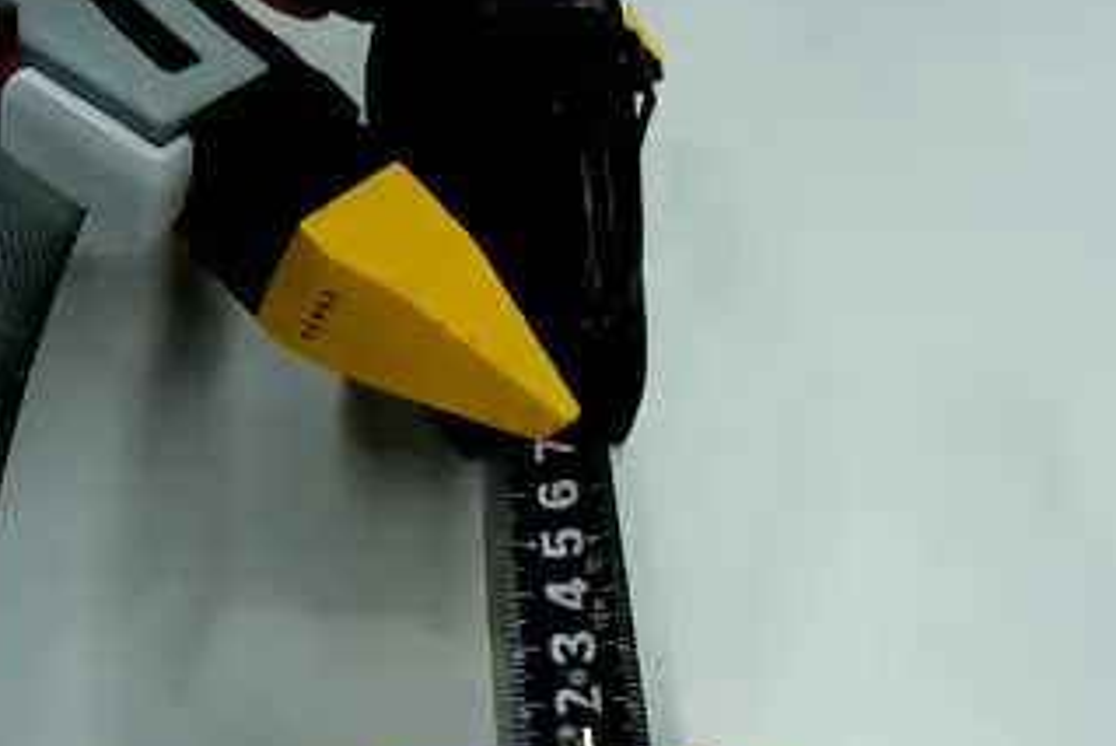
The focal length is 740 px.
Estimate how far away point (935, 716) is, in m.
0.123
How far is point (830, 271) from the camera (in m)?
0.174
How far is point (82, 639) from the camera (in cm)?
13.8
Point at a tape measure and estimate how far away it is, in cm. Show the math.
Pixel: (568, 667)
Endpoints: (503, 641), (631, 624)
Size in pixels = √((631 - 503)² + (641 - 624)²) = 129 px
Real size ≈ 2.1 cm
Distance = focal length · real size / size in pixels = 740 · 2.1 / 129 = 12.0 cm
